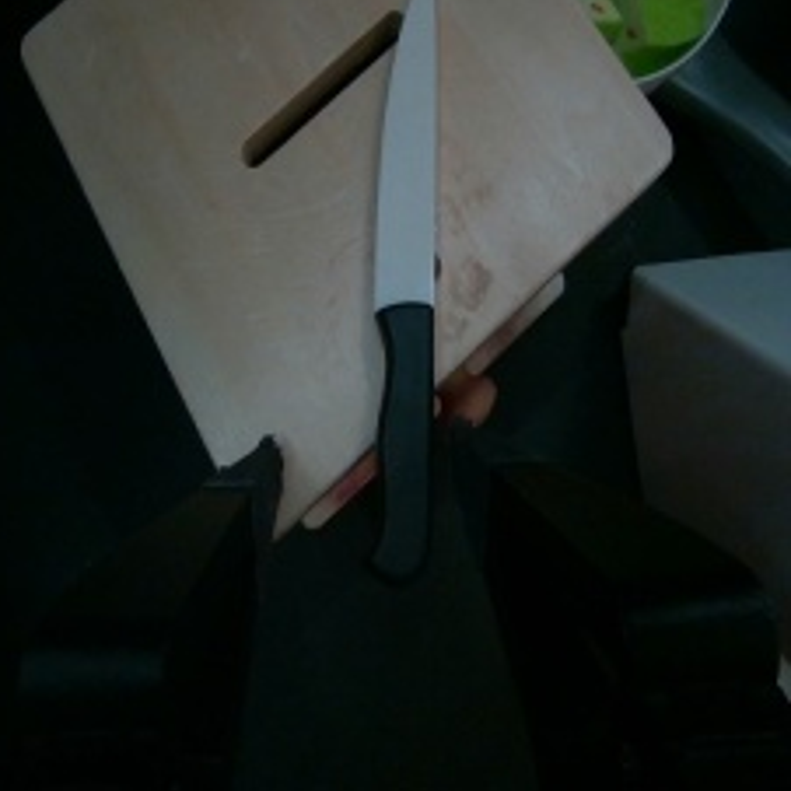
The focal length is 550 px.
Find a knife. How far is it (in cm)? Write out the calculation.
Pixel: (407, 183)
Edge pixels: (376, 274), (432, 274)
Apparent size = 432 - 376 = 56 px
Real size ~ 1.5 cm
Depth = focal length * real size / apparent size = 550 * 1.5 / 56 = 14.7 cm
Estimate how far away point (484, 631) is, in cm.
24.5
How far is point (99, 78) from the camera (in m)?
0.18
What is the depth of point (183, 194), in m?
0.17
